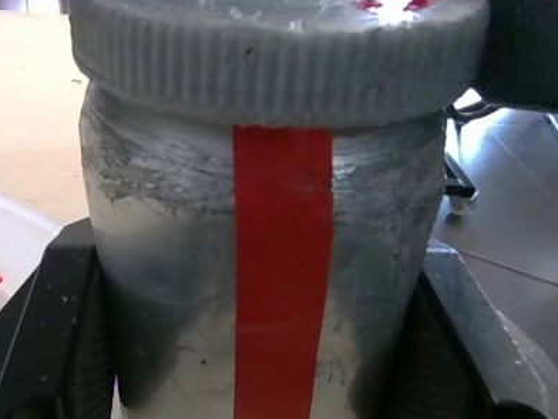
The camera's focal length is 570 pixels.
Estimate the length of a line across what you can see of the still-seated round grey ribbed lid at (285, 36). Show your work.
Actual size ≈ 4.4 cm
Opposite edges: (71, 27), (481, 46)
Apparent size = sqrt((481 - 71)^2 + (46 - 27)^2) = 410 px
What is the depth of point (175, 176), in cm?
5.8
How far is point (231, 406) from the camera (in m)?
0.069
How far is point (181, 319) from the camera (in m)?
0.065
